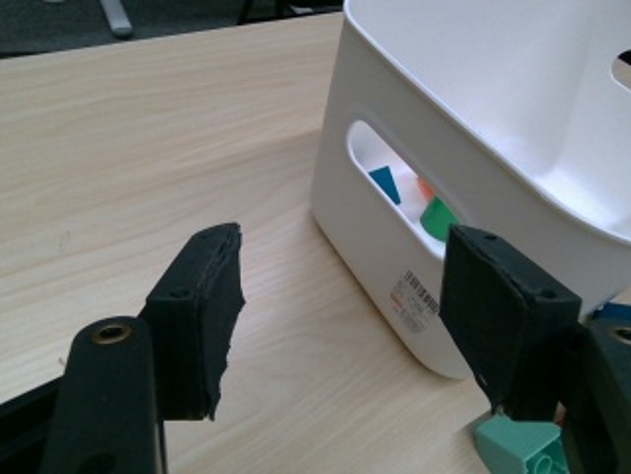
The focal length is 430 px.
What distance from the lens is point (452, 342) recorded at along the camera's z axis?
217 mm

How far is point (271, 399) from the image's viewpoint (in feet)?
0.754

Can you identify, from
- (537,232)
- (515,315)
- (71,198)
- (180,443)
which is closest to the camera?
(515,315)

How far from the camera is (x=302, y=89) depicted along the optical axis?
1.339 feet

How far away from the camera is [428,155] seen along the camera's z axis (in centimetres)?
17.7

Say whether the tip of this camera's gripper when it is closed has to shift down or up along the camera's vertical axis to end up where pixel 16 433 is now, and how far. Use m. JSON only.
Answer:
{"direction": "down", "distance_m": 0.021}

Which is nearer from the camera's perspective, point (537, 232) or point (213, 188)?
point (537, 232)

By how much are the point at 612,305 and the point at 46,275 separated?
361mm

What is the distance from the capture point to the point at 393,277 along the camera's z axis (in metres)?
0.232

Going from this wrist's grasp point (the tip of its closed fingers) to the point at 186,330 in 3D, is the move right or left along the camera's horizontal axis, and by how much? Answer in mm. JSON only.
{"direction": "left", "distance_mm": 29}

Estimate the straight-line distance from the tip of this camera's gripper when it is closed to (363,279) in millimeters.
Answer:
152

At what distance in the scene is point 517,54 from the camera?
33.5cm

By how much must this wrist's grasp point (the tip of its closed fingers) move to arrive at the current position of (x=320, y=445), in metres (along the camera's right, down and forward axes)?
(-0.005, 0.100, 0.107)

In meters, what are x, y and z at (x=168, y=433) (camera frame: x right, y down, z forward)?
(-0.073, 0.098, 0.211)

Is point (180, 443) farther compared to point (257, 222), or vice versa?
point (257, 222)

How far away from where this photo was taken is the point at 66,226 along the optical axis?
27.4cm

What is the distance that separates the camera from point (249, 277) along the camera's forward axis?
0.274 meters

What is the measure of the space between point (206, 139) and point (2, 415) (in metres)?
0.306

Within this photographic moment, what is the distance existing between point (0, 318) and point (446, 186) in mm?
243

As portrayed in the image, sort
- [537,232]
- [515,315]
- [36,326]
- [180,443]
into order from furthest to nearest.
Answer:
[36,326]
[180,443]
[537,232]
[515,315]

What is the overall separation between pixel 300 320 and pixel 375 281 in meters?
0.052

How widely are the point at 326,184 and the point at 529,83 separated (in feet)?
0.715

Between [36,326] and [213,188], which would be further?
[213,188]

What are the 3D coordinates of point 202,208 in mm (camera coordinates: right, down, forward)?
(-80, -20, 302)

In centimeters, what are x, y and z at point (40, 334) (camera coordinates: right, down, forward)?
(-15.0, 5.3, 22.9)

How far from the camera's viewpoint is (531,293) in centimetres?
7.2

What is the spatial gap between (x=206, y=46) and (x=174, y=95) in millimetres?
88
